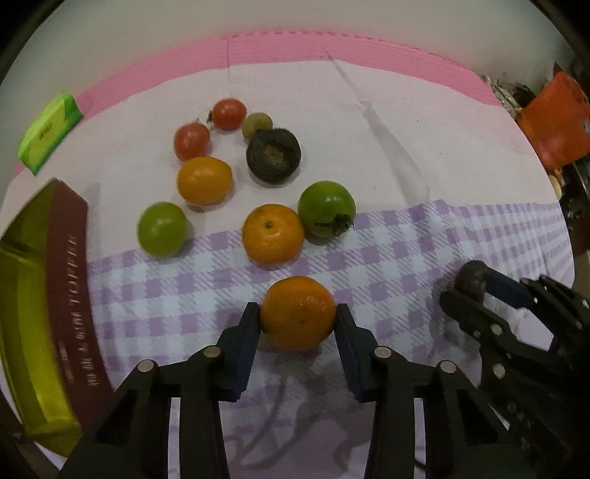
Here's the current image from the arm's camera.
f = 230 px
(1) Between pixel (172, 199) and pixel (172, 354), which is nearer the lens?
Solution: pixel (172, 354)
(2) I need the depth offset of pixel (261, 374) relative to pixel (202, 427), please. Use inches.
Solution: 3.1 inches
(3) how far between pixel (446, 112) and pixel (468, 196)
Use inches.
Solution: 6.0 inches
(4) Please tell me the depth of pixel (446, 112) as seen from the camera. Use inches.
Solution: 8.9 inches
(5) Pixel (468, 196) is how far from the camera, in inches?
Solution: 7.1 inches
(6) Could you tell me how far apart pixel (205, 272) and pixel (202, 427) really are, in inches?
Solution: 4.2 inches
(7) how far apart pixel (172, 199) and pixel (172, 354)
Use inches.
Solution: 4.4 inches
